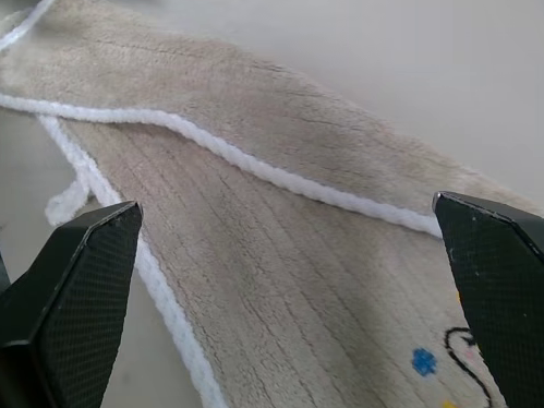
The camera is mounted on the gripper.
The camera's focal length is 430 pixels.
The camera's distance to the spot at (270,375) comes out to 6.7 inches.
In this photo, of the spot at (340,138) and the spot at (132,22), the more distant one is the spot at (132,22).
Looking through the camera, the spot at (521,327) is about 2.9 inches away.
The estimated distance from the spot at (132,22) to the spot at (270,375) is 11.0 inches.
